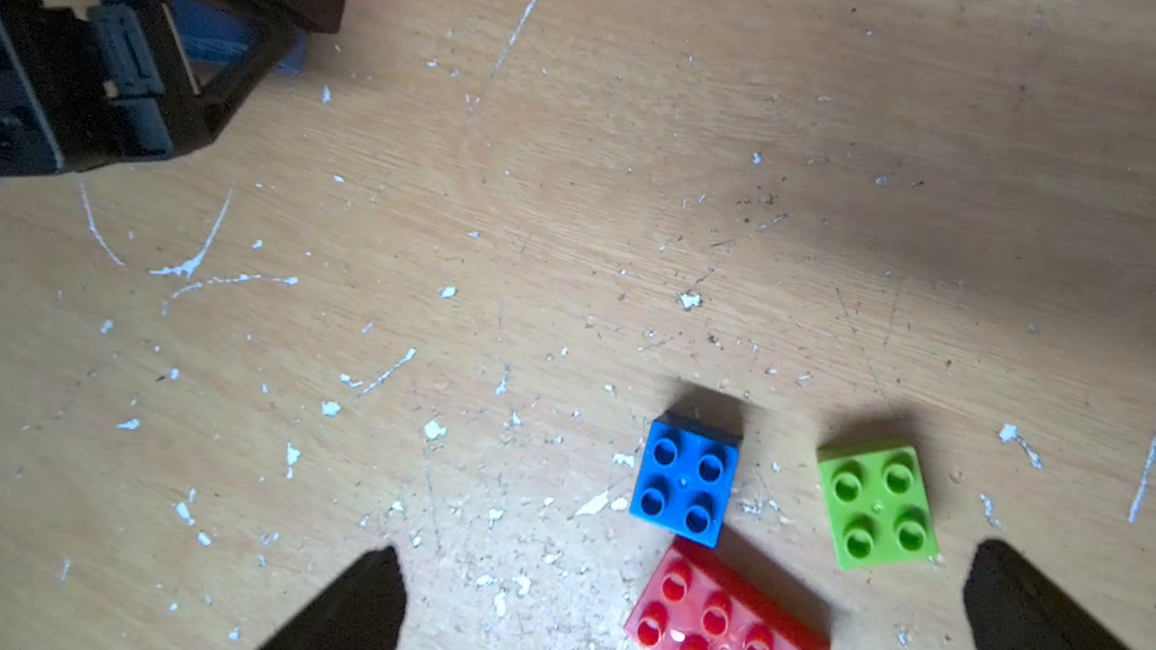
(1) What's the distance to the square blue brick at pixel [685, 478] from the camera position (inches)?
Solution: 8in
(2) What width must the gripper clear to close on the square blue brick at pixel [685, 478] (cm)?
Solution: 3cm
